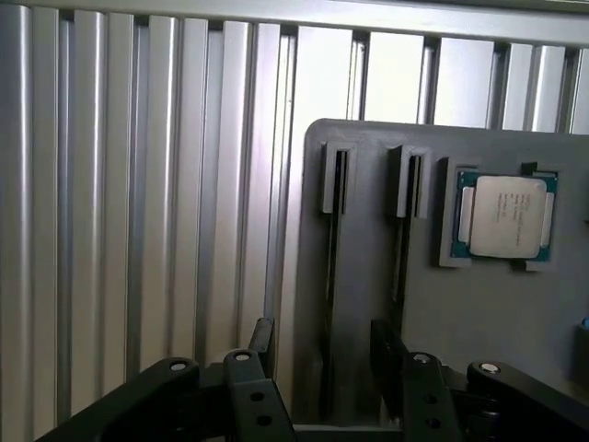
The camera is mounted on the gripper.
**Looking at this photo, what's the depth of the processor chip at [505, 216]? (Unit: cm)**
18.6 cm

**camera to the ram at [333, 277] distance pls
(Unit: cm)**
19.8 cm

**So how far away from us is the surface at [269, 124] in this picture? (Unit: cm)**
20.0 cm

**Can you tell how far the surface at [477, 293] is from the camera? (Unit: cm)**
20.2 cm

